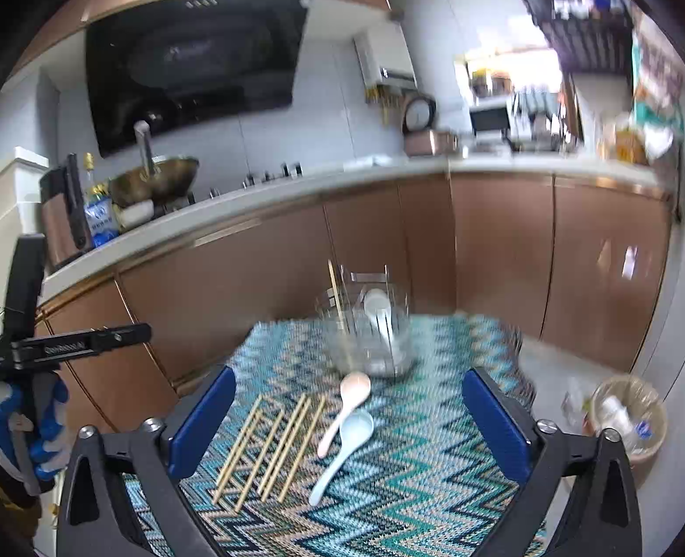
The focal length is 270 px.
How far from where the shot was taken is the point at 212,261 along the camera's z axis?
1.927ft

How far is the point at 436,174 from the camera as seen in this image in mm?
960

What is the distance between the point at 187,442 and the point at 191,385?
67.6 centimetres

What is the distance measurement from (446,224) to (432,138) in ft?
1.950

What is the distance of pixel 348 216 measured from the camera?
780 mm

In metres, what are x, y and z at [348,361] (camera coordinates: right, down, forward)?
(0.009, 0.139, 0.438)

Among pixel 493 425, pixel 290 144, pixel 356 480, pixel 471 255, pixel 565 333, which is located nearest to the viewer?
pixel 493 425

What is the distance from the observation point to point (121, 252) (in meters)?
0.450

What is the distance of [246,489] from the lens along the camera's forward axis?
0.856 feet

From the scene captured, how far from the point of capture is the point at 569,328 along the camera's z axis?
0.744m

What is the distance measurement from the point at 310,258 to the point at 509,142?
807 millimetres

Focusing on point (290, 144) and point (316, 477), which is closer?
point (316, 477)

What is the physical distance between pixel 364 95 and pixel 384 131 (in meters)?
0.262

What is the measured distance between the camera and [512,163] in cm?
74.7

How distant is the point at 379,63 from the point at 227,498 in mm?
1809

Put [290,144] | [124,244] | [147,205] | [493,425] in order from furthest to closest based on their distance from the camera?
[290,144]
[147,205]
[124,244]
[493,425]

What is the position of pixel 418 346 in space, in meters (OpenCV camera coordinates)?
(0.144, 0.128, 0.486)

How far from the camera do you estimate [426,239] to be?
99.9 cm

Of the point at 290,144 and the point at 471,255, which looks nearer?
the point at 471,255

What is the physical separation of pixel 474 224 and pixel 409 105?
0.860 metres

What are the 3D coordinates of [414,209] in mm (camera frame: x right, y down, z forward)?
(259, -249, 929)

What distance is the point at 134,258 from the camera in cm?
47.3

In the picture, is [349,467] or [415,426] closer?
[349,467]
